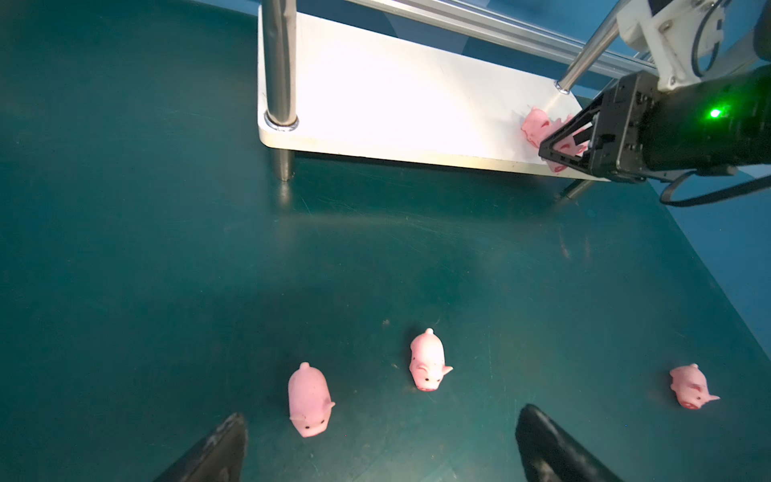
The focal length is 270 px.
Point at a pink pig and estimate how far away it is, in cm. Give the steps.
Pixel: (311, 404)
Endpoints: (289, 406), (328, 391)
Size in pixels = √((328 - 289)² + (406 - 391)²) = 42 px
True size ≈ 3.0 cm
Depth = focal length · true size / size in pixels = 270 · 3.0 / 42 = 19.3 cm
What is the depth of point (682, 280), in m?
0.451
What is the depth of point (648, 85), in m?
0.201
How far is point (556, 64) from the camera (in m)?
0.517
